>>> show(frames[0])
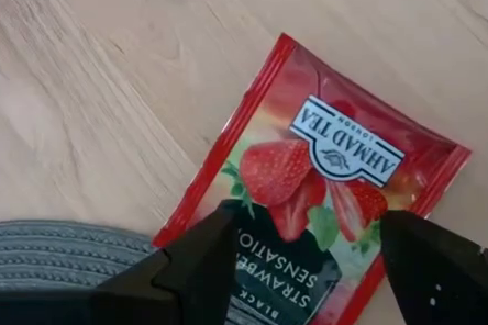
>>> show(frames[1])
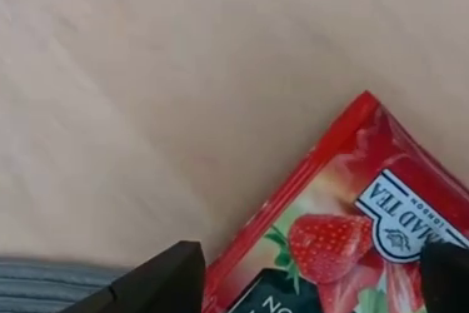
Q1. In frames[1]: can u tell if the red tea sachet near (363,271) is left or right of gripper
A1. right

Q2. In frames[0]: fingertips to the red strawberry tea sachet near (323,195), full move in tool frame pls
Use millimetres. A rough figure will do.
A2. right: 2mm, then up: 13mm, then back: 10mm

